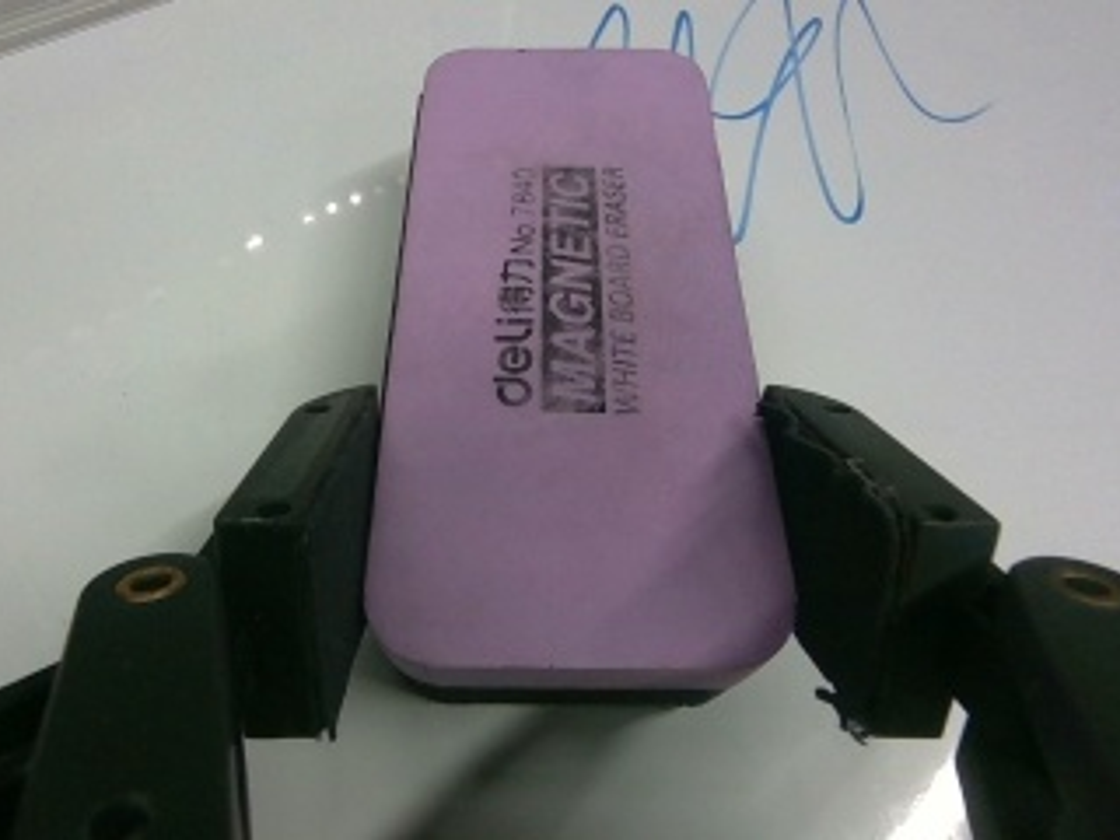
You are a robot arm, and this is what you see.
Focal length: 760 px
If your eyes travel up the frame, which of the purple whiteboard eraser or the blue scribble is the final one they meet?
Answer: the blue scribble
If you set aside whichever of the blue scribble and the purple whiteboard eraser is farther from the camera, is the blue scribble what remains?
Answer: no
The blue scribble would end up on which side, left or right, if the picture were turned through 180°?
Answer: left
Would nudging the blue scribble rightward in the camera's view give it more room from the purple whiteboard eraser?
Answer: yes
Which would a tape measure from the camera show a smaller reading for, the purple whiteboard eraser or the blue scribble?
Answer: the purple whiteboard eraser
